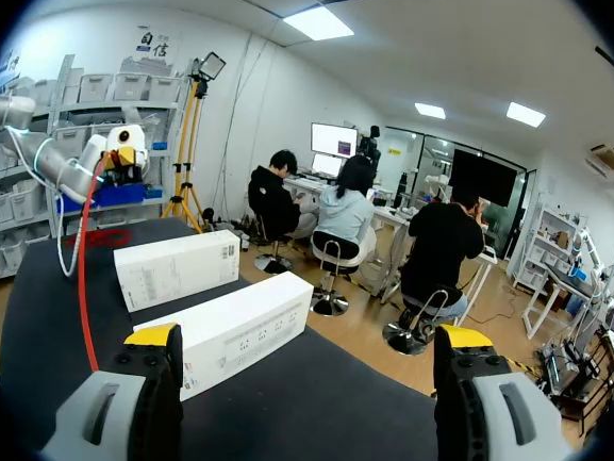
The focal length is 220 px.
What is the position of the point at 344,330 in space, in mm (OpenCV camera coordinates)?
(264, 711, 1470)

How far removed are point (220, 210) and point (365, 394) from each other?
9.122ft

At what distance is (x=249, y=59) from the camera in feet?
7.08

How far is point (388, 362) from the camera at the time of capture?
120.4cm

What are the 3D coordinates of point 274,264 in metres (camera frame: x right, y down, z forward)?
(-0.306, 0.315, 2.054)

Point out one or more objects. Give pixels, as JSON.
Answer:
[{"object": "thin red tape", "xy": [82, 292]}]

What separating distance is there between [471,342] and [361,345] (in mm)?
1505

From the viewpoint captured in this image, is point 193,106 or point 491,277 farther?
point 491,277

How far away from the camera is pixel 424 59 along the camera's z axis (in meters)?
1.86

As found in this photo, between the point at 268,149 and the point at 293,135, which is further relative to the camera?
the point at 293,135

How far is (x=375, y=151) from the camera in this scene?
304.3 cm

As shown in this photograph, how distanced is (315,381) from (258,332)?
0.12 m

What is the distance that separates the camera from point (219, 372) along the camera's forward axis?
0.25 meters

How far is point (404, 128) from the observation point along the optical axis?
5.01 m

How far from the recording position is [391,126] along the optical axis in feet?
17.12

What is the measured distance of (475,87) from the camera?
191.3cm

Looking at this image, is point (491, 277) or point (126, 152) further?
point (491, 277)

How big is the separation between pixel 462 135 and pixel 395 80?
109.01 inches
